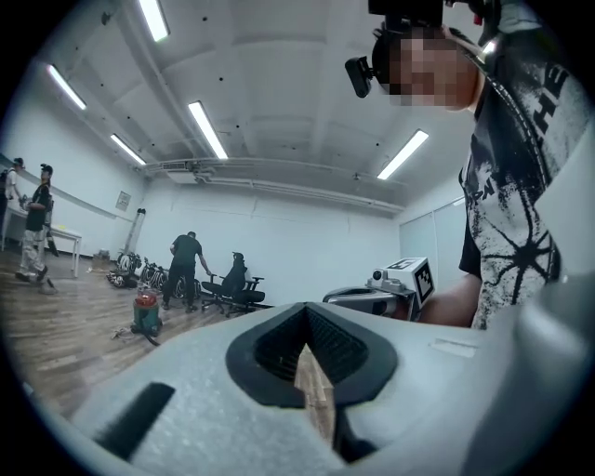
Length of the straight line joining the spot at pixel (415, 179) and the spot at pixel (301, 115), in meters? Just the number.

2.996

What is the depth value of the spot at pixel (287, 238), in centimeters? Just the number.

333.5

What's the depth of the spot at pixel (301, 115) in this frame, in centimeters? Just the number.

223.8

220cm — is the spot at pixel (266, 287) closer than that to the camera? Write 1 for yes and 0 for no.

0

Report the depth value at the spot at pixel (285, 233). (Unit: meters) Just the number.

3.354

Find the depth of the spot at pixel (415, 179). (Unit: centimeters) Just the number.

280.2

